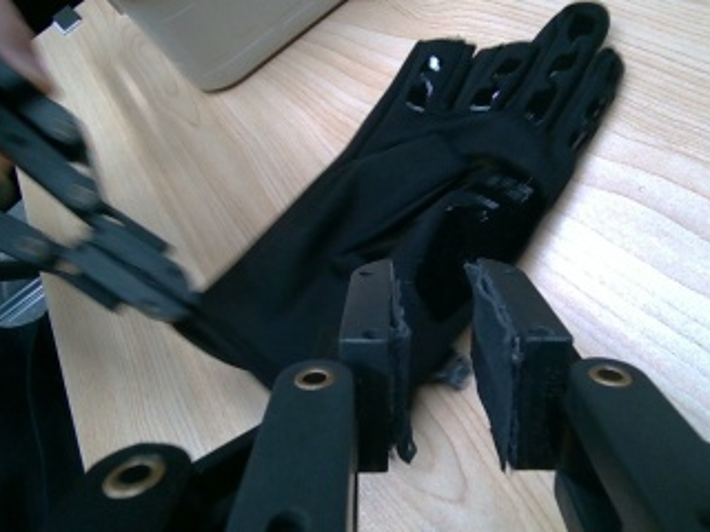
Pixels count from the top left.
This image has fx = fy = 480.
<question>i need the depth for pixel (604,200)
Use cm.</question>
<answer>It's about 17.4 centimeters away.</answer>
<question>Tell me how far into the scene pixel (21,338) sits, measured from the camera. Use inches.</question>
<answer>Roughly 13.2 inches.</answer>
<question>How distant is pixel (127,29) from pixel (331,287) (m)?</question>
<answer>My estimate is 0.356 meters.</answer>
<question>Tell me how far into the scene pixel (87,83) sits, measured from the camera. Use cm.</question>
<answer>I'd say 39.7 centimeters.</answer>
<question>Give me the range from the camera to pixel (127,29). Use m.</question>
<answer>0.418 meters from the camera.</answer>
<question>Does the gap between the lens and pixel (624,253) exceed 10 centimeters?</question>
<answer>yes</answer>
